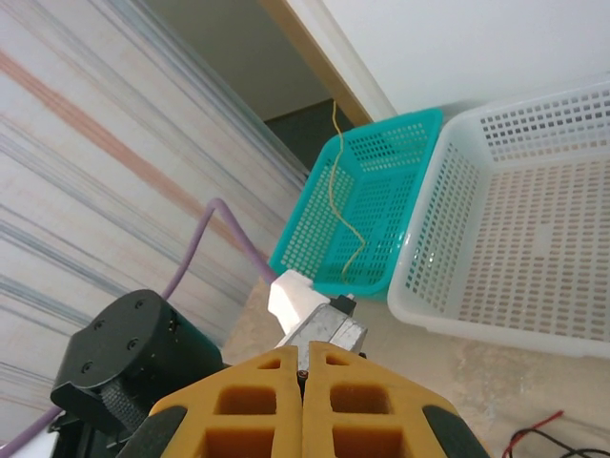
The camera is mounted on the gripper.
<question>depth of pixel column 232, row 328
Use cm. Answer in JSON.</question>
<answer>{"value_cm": 89.1}</answer>
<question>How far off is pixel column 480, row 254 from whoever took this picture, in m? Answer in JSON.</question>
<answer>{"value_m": 0.531}</answer>
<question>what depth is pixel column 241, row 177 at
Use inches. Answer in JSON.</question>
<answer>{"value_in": 35.8}</answer>
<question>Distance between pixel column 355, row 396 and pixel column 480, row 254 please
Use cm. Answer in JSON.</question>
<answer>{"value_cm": 51.8}</answer>
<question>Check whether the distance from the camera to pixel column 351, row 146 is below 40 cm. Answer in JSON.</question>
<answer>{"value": false}</answer>
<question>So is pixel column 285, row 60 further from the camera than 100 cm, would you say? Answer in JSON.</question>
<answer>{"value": true}</answer>
